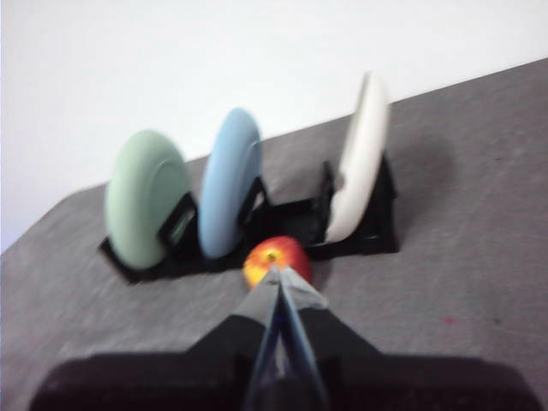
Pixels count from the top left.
The blue plate @ column 229, row 193 is where the beige plate @ column 360, row 167 has to end up. Which way does it move, left or right?
a) right
b) left
=> b) left
Quick one: is the black plate rack @ column 377, row 232 right or left of the gripper in the frame?
a) left
b) right
=> b) right
Determine whether the green plate @ column 146, row 197 must be displaced right or left in the image frame to align with the gripper.
a) left
b) right
=> b) right
Pick up or down. In the frame, which way is the beige plate @ column 360, row 167 from the black plate rack @ column 377, row 232?
a) down
b) up
=> b) up
